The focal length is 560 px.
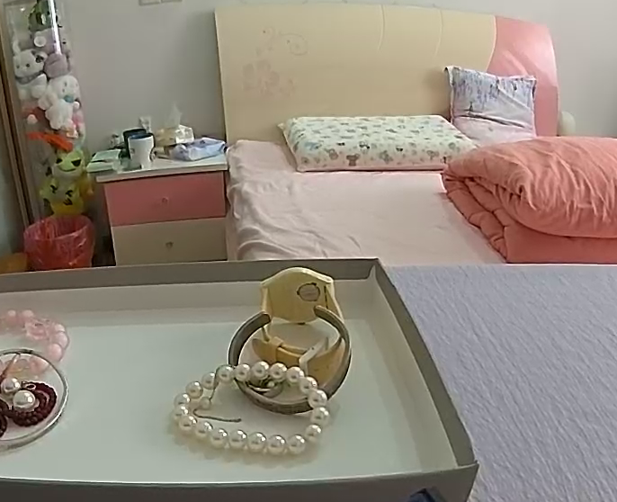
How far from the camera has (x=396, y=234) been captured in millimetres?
1361

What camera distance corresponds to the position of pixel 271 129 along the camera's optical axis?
219.3 centimetres

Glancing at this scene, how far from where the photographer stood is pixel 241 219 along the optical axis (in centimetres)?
153.2

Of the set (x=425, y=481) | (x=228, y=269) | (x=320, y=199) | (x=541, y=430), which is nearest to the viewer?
(x=425, y=481)

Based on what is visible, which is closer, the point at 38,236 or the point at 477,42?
the point at 38,236

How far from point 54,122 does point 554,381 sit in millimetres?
2017

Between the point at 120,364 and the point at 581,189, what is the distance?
1.16 metres

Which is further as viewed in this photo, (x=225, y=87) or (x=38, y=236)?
(x=225, y=87)

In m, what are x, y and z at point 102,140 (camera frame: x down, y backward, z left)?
(-0.474, -2.153, 0.822)

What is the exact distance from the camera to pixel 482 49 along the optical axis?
2220mm

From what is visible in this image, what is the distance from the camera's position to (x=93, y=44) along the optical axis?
2017 millimetres

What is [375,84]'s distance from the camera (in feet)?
7.22

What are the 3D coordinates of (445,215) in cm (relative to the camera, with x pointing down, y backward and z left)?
(-10.5, -150.8, -38.2)

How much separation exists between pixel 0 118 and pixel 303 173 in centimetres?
123.4

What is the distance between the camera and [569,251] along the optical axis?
1202mm

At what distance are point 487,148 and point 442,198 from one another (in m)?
0.26

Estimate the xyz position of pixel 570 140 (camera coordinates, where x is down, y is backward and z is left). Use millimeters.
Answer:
(-315, -1378, -726)

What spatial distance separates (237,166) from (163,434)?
5.576ft

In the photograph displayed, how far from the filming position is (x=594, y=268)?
0.48 m

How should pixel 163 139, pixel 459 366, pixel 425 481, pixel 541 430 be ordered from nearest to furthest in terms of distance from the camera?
pixel 425 481
pixel 541 430
pixel 459 366
pixel 163 139

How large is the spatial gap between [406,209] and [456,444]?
132.9 cm

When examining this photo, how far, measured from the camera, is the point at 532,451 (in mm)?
259

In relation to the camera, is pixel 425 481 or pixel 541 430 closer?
pixel 425 481
